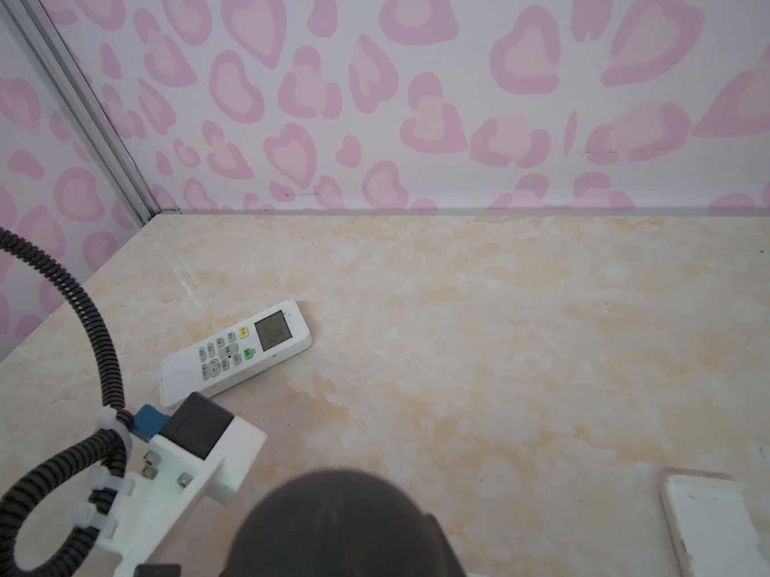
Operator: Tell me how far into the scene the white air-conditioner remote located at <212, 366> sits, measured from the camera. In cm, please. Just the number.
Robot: 32.0
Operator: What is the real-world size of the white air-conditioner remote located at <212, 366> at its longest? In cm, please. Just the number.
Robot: 13.2
